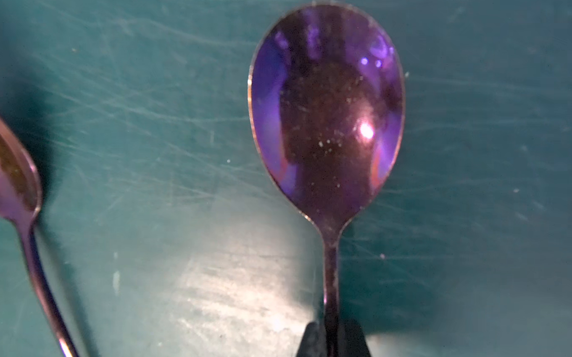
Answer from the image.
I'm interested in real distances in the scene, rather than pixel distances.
d(the spot at (x=328, y=239), the spot at (x=526, y=186)) ... 0.06 metres
the spot at (x=199, y=183) distance to camera ... 0.10 metres
camera depth of the spot at (x=253, y=269) ... 0.10 metres
the spot at (x=253, y=269)–the spot at (x=364, y=24) distance ... 0.08 metres
depth reading for the spot at (x=328, y=239) ... 0.08 metres
true distance the spot at (x=152, y=11) to the spot at (x=199, y=183) ... 0.05 metres
deeper object, the spot at (x=152, y=11) vs the spot at (x=364, y=24) ... the spot at (x=152, y=11)
the spot at (x=526, y=186) distance from viewpoint ... 0.08 metres
